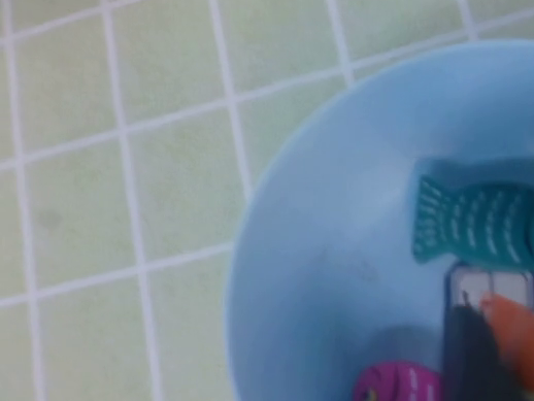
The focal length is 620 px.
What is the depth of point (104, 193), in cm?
23.5
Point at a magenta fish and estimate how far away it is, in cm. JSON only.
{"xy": [397, 394], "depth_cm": 17.8}
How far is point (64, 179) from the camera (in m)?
0.240
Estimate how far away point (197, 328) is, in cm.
21.4
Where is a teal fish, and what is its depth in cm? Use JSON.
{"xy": [500, 226], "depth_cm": 19.2}
